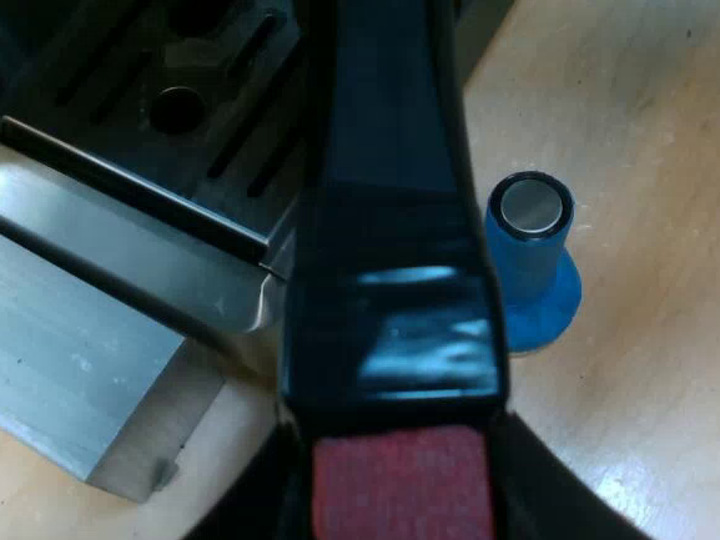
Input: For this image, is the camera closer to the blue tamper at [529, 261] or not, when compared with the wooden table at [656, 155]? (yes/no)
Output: yes
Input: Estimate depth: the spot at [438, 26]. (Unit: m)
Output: I'd estimate 0.112 metres.
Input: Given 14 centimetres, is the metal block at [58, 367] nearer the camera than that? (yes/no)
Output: no
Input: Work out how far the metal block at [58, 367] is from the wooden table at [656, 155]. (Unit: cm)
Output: 23.8 centimetres or so.
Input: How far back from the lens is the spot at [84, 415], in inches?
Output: The depth is 9.0 inches.
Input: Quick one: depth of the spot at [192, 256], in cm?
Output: I'd say 24.5 centimetres.
